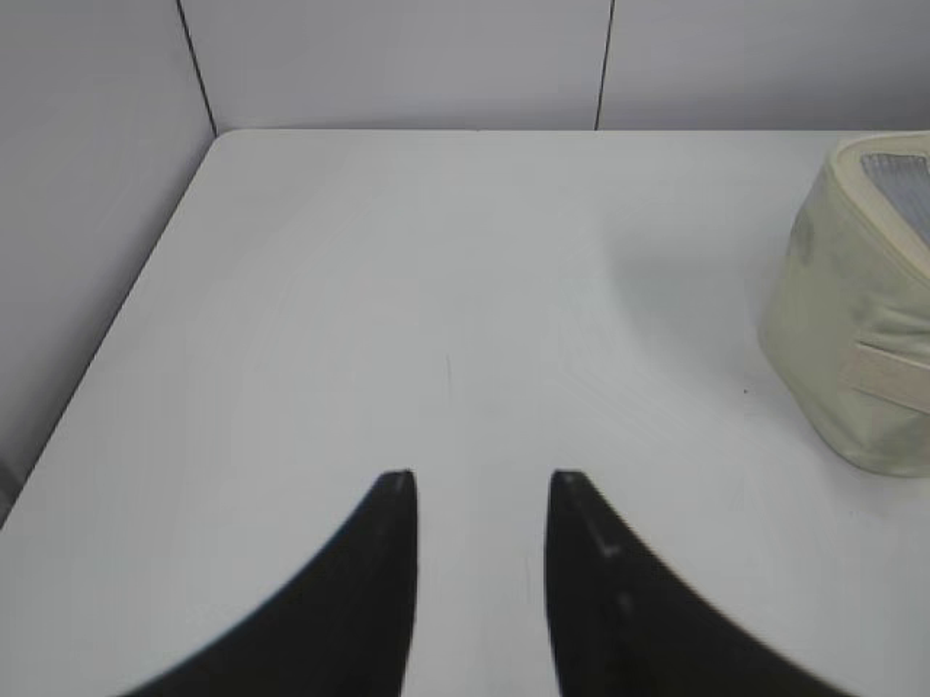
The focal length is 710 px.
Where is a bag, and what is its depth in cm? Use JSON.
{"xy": [860, 305], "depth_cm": 37.2}
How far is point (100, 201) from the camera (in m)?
0.537
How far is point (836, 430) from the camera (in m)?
0.428
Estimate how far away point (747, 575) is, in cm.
38.4
